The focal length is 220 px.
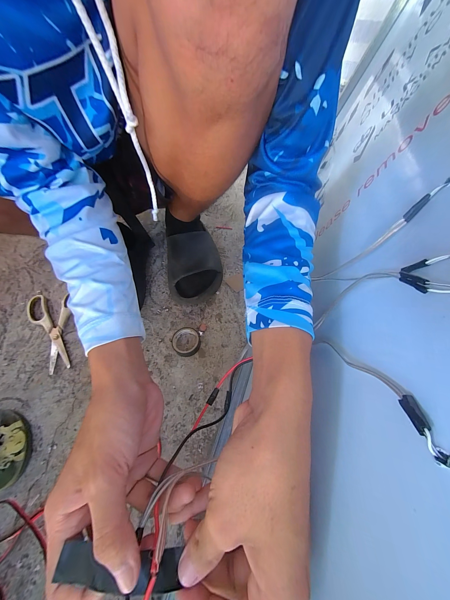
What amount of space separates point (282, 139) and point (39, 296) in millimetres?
545

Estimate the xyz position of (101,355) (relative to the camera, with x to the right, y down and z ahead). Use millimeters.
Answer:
(-105, 47, 184)

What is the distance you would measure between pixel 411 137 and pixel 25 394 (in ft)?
2.115

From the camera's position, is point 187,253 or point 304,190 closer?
point 304,190

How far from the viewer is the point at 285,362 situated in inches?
5.63

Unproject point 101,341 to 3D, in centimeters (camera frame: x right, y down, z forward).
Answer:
(-10.8, 3.6, 18.9)

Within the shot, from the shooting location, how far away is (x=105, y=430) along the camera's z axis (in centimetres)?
14.9

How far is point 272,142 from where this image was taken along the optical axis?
21.3 cm

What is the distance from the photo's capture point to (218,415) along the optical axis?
0.349 meters

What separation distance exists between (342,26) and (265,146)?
9.0 centimetres

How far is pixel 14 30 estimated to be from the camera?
0.143 meters

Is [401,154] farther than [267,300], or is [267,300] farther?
[401,154]

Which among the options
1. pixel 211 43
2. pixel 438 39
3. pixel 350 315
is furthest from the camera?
pixel 438 39

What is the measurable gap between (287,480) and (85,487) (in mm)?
121

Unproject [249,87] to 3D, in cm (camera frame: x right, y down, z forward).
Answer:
(1.5, -12.9, 13.1)

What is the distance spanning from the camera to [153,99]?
176mm

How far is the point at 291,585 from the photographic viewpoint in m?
0.103

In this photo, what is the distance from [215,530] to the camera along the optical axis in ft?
0.364

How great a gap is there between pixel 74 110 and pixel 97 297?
17.0 centimetres

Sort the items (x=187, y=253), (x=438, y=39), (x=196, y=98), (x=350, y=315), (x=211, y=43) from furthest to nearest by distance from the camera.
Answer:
(x=187, y=253) → (x=438, y=39) → (x=350, y=315) → (x=196, y=98) → (x=211, y=43)

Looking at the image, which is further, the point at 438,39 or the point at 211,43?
the point at 438,39

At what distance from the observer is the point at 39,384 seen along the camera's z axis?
381mm

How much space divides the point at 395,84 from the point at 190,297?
46.6cm
